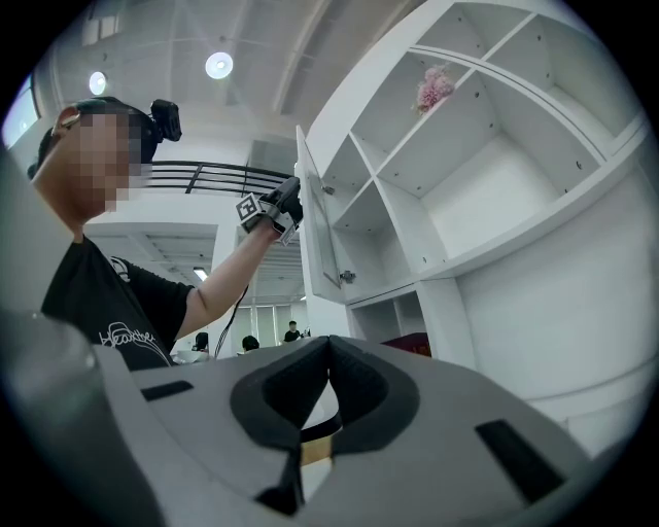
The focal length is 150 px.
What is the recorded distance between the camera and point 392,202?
0.366 metres

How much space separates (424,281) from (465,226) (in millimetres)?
274

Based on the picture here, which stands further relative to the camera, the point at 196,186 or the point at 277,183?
the point at 277,183

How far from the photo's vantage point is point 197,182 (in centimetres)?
178.2

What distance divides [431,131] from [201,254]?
3453 millimetres

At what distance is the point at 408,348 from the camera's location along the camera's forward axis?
34.7cm

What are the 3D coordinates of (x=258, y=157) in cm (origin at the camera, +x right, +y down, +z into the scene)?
(-169.6, -248.4, 314.8)

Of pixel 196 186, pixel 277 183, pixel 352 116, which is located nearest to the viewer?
pixel 352 116

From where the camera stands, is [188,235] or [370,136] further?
[188,235]

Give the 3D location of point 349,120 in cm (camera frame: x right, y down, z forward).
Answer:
(15.2, -106.9, 94.1)

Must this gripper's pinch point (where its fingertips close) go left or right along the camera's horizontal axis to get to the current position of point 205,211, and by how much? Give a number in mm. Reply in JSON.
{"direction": "left", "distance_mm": 1451}

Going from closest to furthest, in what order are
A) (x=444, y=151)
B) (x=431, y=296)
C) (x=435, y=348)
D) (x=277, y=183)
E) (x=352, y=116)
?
(x=435, y=348) → (x=431, y=296) → (x=444, y=151) → (x=352, y=116) → (x=277, y=183)

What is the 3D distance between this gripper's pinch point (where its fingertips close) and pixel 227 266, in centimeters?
33.3

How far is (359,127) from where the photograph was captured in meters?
0.509

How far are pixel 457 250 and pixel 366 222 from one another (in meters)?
0.358

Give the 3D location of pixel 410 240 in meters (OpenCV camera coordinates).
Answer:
(0.181, -0.047, 0.325)

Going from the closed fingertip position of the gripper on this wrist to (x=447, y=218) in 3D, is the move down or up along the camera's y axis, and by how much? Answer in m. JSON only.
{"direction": "up", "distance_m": 0.193}

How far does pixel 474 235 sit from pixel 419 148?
0.292 meters

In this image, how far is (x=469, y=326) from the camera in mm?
328

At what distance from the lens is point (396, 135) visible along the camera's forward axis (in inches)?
21.31

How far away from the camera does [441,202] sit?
0.447 metres

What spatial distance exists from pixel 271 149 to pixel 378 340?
4.148m

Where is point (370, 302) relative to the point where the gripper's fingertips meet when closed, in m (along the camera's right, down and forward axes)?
(0.121, 0.062, 0.318)

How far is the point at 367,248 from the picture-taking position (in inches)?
26.20

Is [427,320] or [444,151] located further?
[444,151]

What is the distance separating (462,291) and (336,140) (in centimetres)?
139.7

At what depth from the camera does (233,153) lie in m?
2.504
